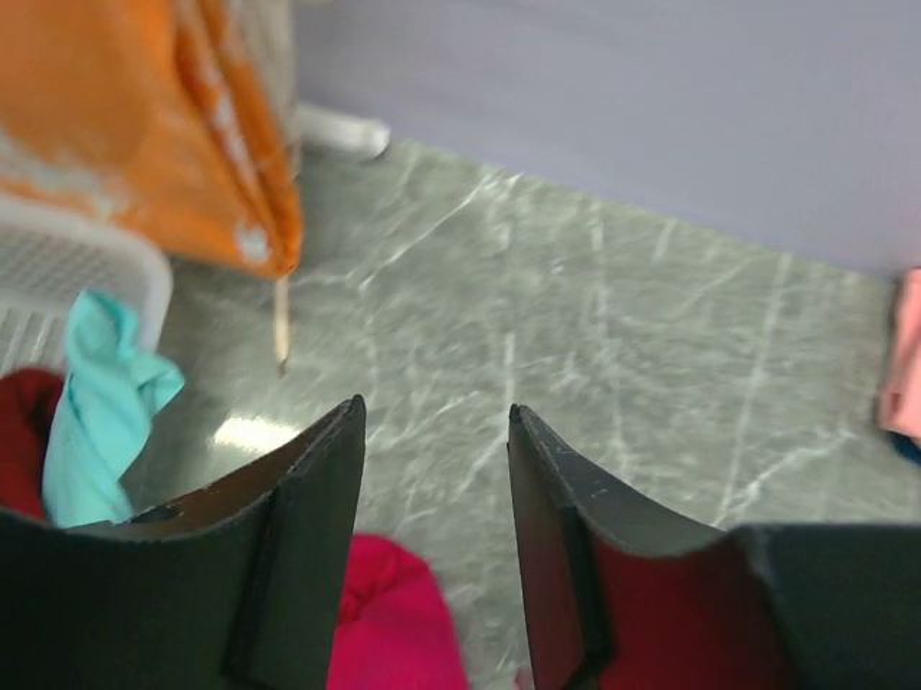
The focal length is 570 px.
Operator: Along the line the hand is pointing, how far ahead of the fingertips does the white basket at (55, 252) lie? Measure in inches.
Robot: Approximately 8.0 inches.
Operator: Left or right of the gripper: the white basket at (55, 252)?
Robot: Left, no doubt.
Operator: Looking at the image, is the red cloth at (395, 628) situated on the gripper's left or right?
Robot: Left, judging by the image.
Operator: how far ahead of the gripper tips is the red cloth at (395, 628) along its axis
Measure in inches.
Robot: 0.5 inches.
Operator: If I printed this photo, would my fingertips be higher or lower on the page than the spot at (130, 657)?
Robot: In the photo, the fingertips appear higher than the spot at (130, 657).
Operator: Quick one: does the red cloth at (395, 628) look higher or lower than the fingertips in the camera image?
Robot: In the camera image, the red cloth at (395, 628) appears lower than the fingertips.
